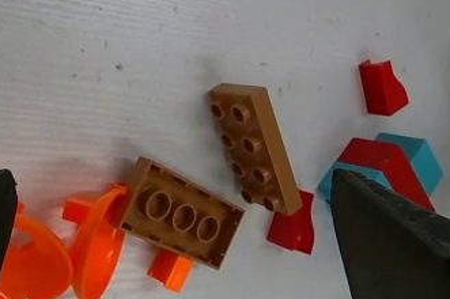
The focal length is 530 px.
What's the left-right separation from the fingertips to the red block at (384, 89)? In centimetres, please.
right 11.7 centimetres

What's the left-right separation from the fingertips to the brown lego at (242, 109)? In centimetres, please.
right 2.9 centimetres

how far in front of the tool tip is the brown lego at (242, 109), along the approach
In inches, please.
2.7 inches

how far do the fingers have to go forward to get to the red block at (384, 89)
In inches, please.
4.9 inches

